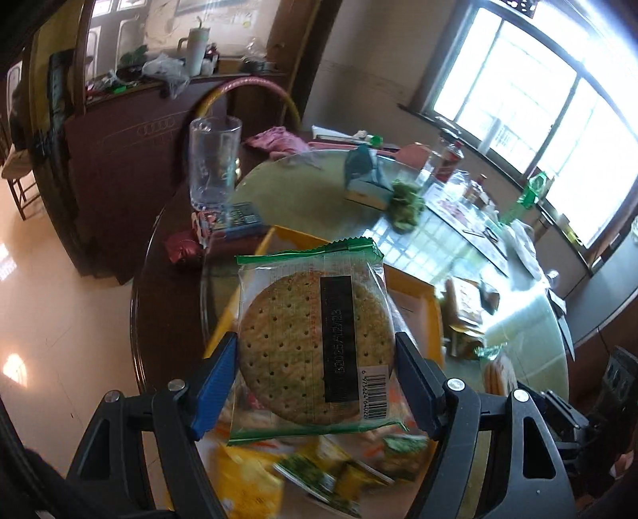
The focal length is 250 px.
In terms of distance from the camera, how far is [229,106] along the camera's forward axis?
3.438 ft

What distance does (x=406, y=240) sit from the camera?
0.433 meters

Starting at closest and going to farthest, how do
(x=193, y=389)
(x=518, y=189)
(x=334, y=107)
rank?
(x=193, y=389), (x=518, y=189), (x=334, y=107)

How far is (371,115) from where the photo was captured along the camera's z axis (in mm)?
1484

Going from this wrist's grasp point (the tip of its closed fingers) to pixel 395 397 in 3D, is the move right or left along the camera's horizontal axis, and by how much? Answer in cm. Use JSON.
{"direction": "right", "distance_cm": 3.6}

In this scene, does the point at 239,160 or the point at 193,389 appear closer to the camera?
the point at 193,389

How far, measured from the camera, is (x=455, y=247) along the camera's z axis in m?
0.482

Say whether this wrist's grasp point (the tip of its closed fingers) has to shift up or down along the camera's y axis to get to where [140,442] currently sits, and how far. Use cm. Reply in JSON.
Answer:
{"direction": "down", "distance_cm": 2.4}

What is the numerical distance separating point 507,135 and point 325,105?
4.568 feet

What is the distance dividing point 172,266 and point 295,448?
0.262m

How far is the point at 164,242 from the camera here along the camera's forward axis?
1.012 ft

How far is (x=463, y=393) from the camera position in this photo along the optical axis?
64 mm

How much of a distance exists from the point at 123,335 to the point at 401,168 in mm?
1284

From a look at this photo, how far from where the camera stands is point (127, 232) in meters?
0.923

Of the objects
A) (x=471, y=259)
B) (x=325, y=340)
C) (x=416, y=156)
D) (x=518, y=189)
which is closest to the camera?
(x=325, y=340)

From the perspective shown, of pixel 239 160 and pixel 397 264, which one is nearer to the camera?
pixel 397 264

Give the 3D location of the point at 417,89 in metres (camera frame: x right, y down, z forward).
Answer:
(0.667, -1.188, 1.196)

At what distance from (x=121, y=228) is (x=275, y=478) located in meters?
1.216

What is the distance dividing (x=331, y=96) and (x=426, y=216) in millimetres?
1591

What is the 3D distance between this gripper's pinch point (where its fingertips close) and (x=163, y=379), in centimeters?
19.5

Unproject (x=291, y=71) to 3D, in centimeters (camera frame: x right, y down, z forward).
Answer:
(-15.7, -126.5, 118.4)

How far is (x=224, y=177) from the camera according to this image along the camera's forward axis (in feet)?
1.190

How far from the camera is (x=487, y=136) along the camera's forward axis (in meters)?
1.108

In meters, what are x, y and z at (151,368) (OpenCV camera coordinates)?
(-0.178, 0.106, 0.207)

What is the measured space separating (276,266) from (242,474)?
6.44 inches

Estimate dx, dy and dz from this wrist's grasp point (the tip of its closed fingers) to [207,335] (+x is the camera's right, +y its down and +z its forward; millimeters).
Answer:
(-113, 33, 103)
